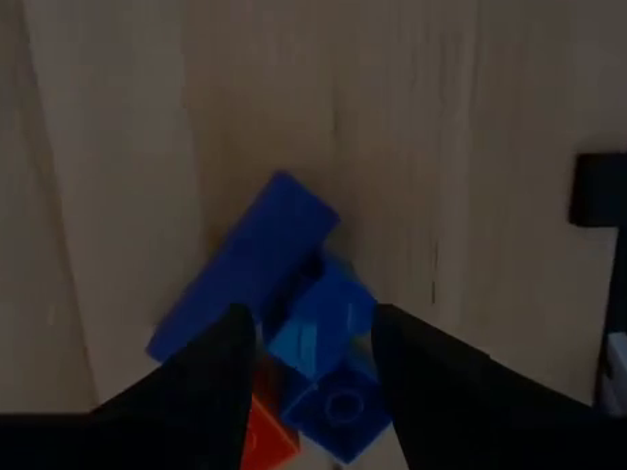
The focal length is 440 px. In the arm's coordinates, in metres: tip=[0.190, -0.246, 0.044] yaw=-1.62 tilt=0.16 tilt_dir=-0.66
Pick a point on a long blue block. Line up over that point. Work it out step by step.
Long blue block: pixel (243, 266)
Where the gripper would land: (306, 300)
Gap right in the image ≈ -0.018 m
Gap up in the image ≈ 0.007 m
Image right, in the arm's axes = (cos(yaw), sin(yaw)) = (cos(-1.62), sin(-1.62)) = (-0.049, -0.999)
Image up, in the arm's axes = (-sin(yaw), cos(yaw)) = (0.999, -0.049)
Move = gap right × image right + gap up × image up = -0.018 × (-0.049, -0.999) + 0.007 × (0.999, -0.049) = (0.008, 0.018) m
Goal = tip + move = (0.190, -0.246) + (0.008, 0.018) = (0.198, -0.228) m
Length of the move = √(0.008² + 0.018²) = 0.01970 m
Lined up to begin with (within 0.02 m)? 0.01970 < 0.02, so yes
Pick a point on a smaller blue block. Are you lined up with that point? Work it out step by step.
Smaller blue block: pixel (335, 408)
Where the gripper would land: (306, 300)
Gap right in the image ≈ 0.011 m
Gap up in the image ≈ -0.043 m
Image right, in the arm's axes = (cos(yaw), sin(yaw)) = (cos(-1.62), sin(-1.62)) = (-0.049, -0.999)
Image up, in the arm's axes = (-sin(yaw), cos(yaw)) = (0.999, -0.049)
Move = gap right × image right + gap up × image up = 0.011 × (-0.049, -0.999) + (-0.043) × (0.999, -0.049) = (-0.043, -0.009) m
Goal = tip + move = (0.190, -0.246) + (-0.043, -0.009) = (0.147, -0.255) m
Length of the move = √((-0.043)² + (-0.009)²) = 0.044 m
Lined up (within 0.02 m)? 0.044 ≥ 0.02, so no
